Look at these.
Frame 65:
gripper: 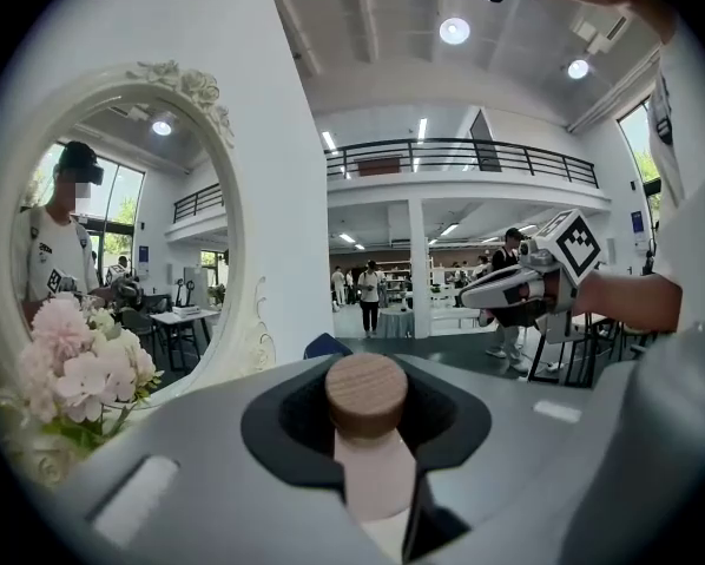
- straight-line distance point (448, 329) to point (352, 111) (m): 5.01
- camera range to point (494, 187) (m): 2.41
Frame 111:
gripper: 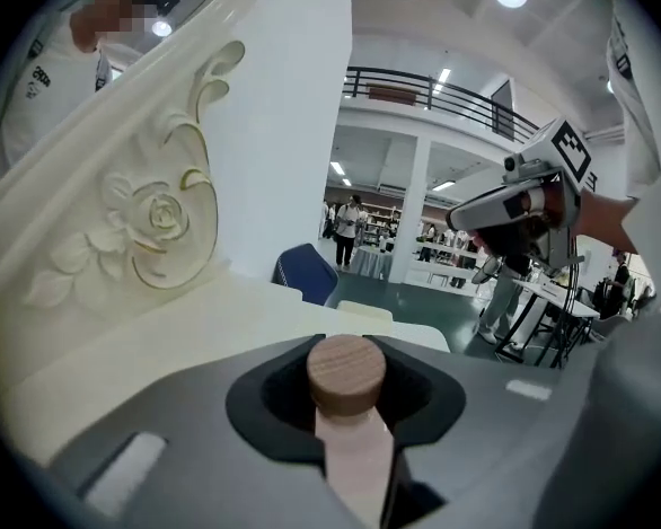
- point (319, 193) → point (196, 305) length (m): 0.70
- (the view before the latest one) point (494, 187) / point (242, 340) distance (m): 3.94
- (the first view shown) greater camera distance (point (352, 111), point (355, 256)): point (355, 256)
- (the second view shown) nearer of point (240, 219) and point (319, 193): point (240, 219)
